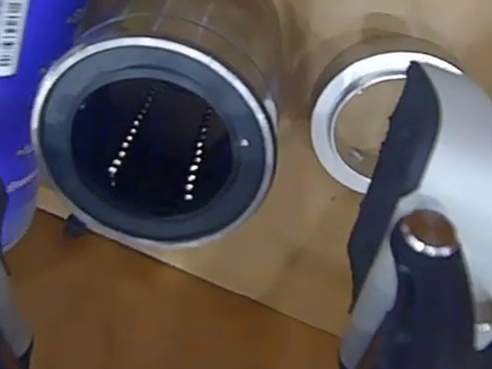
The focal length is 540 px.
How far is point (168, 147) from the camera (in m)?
0.12
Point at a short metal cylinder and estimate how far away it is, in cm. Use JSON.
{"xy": [154, 124], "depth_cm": 11.8}
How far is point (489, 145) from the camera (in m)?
0.08
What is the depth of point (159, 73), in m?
0.10
